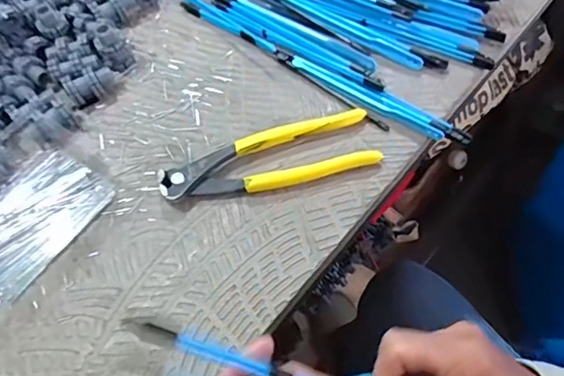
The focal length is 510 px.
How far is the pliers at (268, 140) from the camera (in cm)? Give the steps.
Opposite edges: (163, 172), (364, 121)
Physical size parallel to the image plane ≈ 16.3 cm
Size in pixels = √((364 - 163)² + (172 - 121)²) = 207 px
Depth = focal length · physical size / size in pixels = 510 · 16.3 / 207 = 40.2 cm
